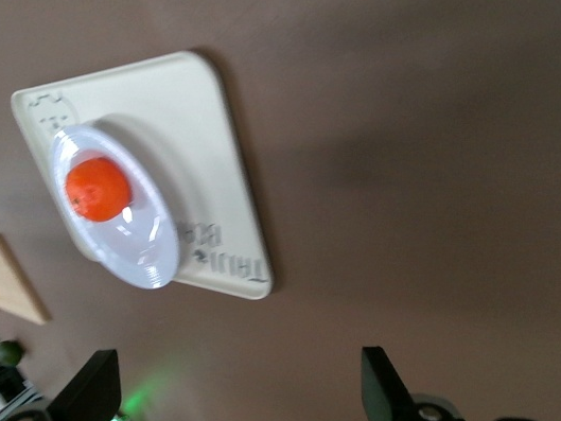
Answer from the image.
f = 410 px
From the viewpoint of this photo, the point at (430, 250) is 32.3 cm away.
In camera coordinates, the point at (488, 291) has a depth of 31.3 cm.
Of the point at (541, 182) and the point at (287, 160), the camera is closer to the point at (541, 182).
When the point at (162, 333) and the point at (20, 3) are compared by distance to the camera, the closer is the point at (20, 3).
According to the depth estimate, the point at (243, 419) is 63.7 cm from the camera.
